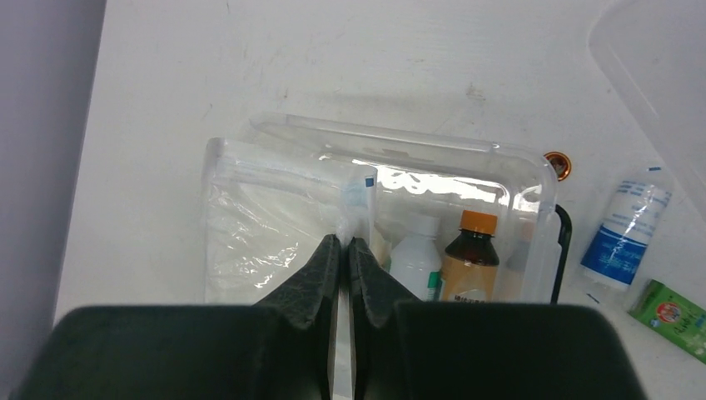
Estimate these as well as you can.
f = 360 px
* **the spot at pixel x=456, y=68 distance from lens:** 0.34 metres
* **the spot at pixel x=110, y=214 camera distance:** 0.46 metres
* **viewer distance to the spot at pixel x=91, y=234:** 0.47 metres
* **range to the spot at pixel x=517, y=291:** 0.31 metres
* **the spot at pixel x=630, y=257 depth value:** 0.27 metres
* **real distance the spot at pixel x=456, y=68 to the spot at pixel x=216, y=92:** 0.27 metres
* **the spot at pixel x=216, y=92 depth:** 0.42 metres
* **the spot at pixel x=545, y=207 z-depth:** 0.31 metres
